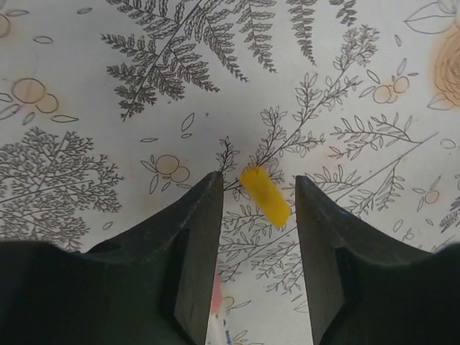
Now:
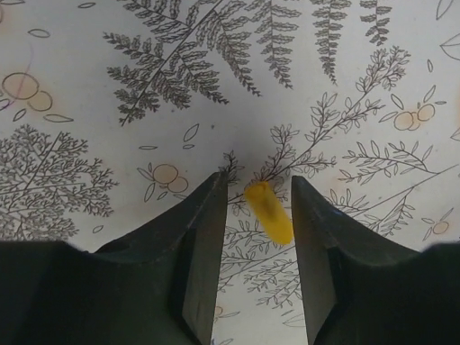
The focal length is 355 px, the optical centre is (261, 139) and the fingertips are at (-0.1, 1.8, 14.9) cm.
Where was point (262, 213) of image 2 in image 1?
[260, 197]
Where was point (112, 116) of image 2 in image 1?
[113, 112]
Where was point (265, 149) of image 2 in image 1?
[257, 133]
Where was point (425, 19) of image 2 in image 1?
out of view
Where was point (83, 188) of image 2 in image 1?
[91, 185]
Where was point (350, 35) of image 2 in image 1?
[322, 18]
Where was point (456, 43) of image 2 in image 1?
[419, 18]
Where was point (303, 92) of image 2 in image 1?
[287, 74]
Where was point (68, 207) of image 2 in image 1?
[79, 206]
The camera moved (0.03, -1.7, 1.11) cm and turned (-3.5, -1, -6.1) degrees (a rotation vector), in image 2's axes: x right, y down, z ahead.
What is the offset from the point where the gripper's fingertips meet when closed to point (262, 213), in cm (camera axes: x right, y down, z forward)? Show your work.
In image 1: (260, 197)
Lens distortion: small
Corrected for the turn = (260, 197) rotated by (3.5, 1, 6.1) degrees = (261, 175)
Shift in y = 175 - 213 = -38 px
Pixels from centre = 175 - 139 = 36 px
Depth = (focal length * move down - pixels from centre * move ahead) / shift = (355 * (-1.7) - 36 * 1.11) / (-38) = (-603.5 - 39.96) / (-38) = -643.46 / (-38) = 16.9 cm
Right of the camera = (x - centre x) * depth / focal length = (262 - 261) * 16.9 / 355 = 0.0 cm
Down from the camera = (y - centre y) * depth / focal length = (213 - 139) * 16.9 / 355 = 3.5 cm
From the fingertips = (right, down, depth) - fingertips = (0.0, 3.5, 16.9) - (-0.1, 1.8, 14.9) = (0.1, 1.7, 2.0) cm
Would the fingertips close on that exact spot? no
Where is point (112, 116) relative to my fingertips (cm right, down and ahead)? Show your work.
In image 1: (113, 112)
Lens distortion: small
Corrected for the turn = (113, 112) rotated by (3.5, 1, 6.1) degrees = (124, 75)
Shift in y = 75 - 116 = -41 px
Pixels from centre = 75 - 139 = -64 px
Depth = (focal length * move down - pixels from centre * move ahead) / shift = (355 * (-1.7) - (-64) * 1.11) / (-41) = (-603.5 - (-71.04)) / (-41) = -532.46 / (-41) = 13.0 cm
Right of the camera = (x - centre x) * depth / focal length = (112 - 261) * 13.0 / 355 = -5.5 cm
Down from the camera = (y - centre y) * depth / focal length = (116 - 139) * 13.0 / 355 = -0.8 cm
From the fingertips = (right, down, depth) - fingertips = (-5.5, -0.8, 13.0) - (-0.1, 1.8, 14.9) = (-5.4, -2.6, -1.9) cm
Would the fingertips close on that exact spot? no
